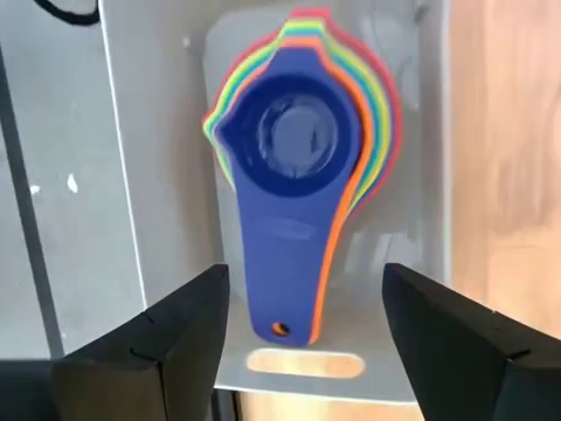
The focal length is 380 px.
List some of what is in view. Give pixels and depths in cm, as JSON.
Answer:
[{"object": "measuring cups", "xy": [299, 129], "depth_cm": 15.1}]

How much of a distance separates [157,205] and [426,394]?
5.40 inches

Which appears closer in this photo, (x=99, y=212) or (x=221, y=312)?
(x=221, y=312)

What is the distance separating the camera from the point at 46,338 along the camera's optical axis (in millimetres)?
315

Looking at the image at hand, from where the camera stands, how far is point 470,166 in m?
0.20

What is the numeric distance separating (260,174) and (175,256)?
0.07m

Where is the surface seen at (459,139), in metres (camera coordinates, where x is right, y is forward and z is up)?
(0.095, 0.200, 0.037)

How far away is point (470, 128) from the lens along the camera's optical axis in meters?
0.20

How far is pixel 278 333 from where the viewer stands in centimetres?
17.6

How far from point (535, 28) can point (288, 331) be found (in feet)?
0.61

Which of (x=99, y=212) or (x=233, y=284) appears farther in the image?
(x=99, y=212)

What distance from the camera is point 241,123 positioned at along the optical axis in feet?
0.50

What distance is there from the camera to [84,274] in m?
0.29

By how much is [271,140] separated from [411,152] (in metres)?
0.09

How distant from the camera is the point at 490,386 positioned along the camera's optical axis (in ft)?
0.21

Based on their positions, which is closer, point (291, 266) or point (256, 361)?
point (291, 266)

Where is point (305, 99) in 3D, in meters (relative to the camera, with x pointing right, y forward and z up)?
(0.010, 0.147, 0.043)

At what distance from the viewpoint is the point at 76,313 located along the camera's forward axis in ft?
0.98
